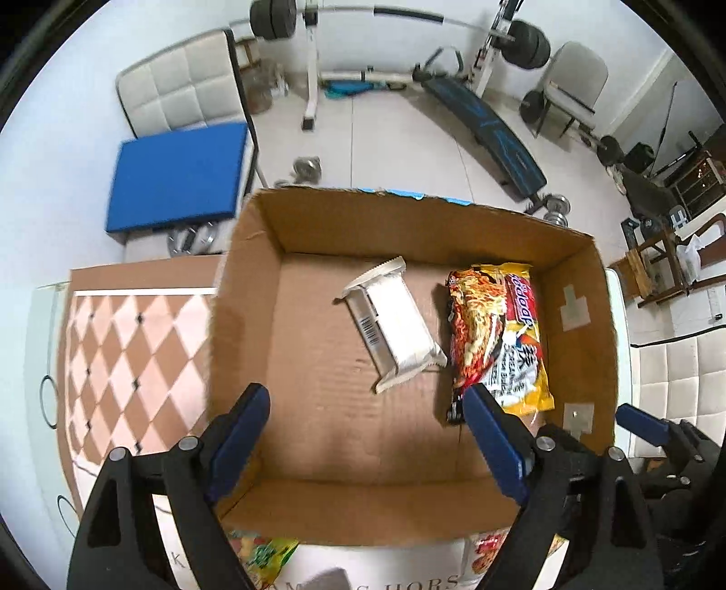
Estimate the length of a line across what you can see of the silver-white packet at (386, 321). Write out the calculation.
True span ≈ 11.2 cm
Endpoints: (365, 272), (411, 378)
Span in the image = √((411 − 365)² + (378 − 272)²) = 116 px
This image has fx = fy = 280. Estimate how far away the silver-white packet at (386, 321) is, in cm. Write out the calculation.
Depth = focal length × true span ÷ span in the image = 280 × 11.2 ÷ 116 = 27.0 cm
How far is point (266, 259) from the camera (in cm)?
24.4
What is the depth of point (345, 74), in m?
1.245
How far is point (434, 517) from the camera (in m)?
0.164
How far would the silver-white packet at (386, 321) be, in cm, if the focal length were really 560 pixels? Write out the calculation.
Depth = focal length × true span ÷ span in the image = 560 × 11.2 ÷ 116 = 54.1 cm
